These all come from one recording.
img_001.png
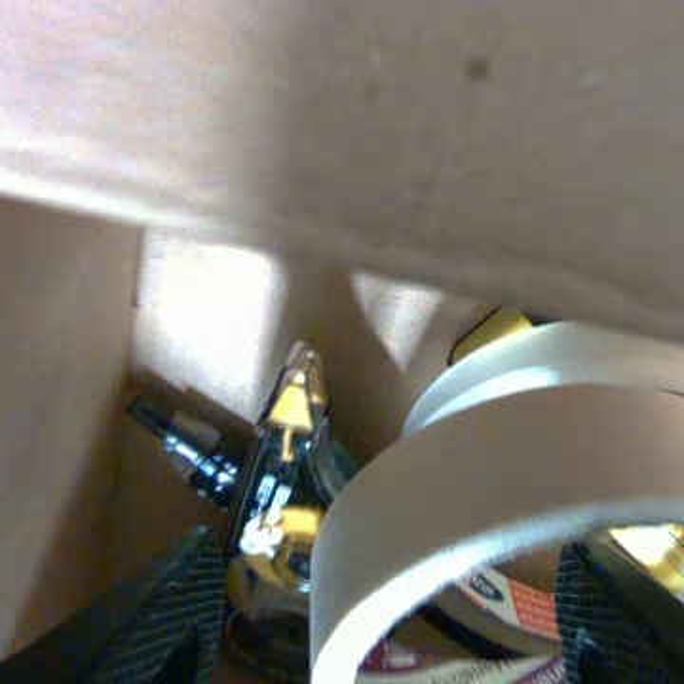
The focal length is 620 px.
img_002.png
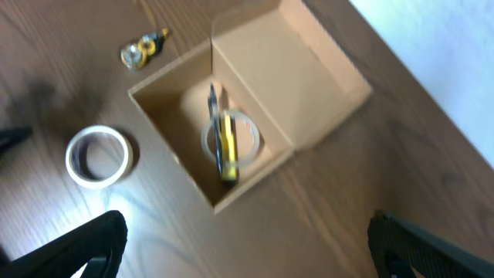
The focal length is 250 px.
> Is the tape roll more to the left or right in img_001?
right
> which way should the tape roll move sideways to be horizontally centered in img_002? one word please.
right
